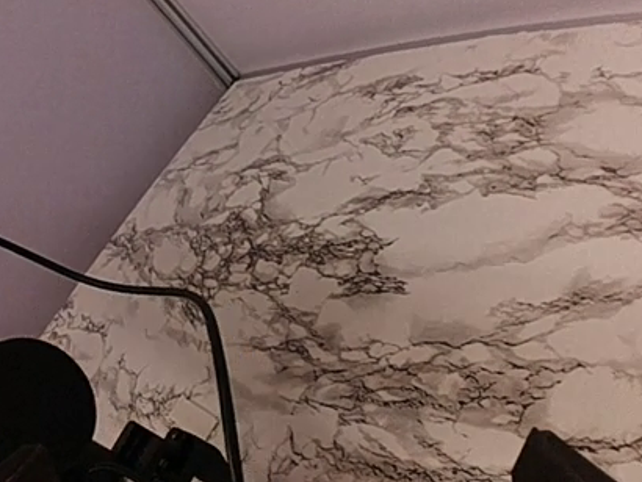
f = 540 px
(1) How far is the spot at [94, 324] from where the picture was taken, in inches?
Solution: 25.6 inches
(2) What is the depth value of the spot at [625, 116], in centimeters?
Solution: 37.4 centimeters
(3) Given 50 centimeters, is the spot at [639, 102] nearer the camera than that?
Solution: yes
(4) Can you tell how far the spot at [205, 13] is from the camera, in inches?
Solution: 33.5 inches
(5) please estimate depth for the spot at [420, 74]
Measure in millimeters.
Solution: 582 millimeters
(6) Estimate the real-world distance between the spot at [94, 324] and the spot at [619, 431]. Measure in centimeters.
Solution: 60.3 centimeters
